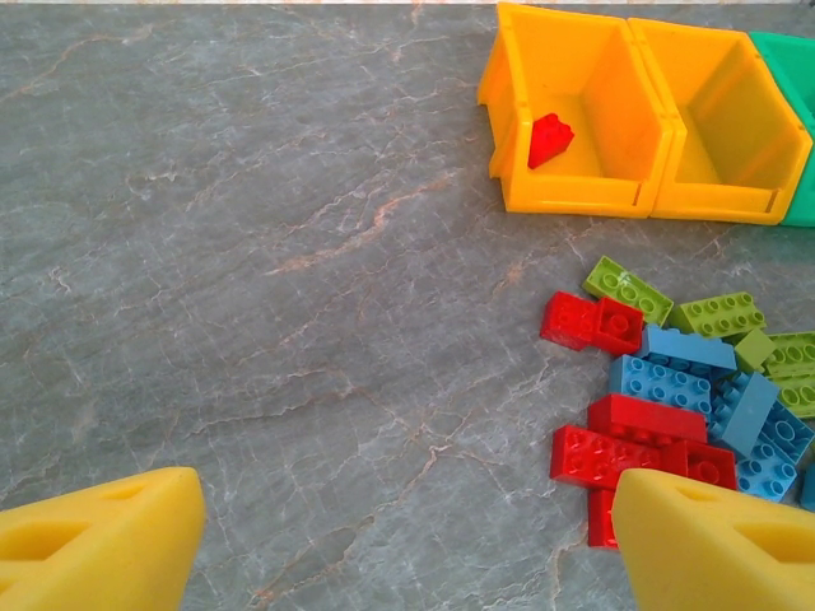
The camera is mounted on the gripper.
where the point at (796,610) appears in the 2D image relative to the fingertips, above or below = below
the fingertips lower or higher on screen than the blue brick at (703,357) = lower
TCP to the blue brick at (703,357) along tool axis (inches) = 8.9
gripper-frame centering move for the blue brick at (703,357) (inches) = 8.0 right, 4.2 down
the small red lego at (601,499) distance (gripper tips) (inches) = 9.9
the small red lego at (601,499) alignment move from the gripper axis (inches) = 4.6 right, 6.4 down
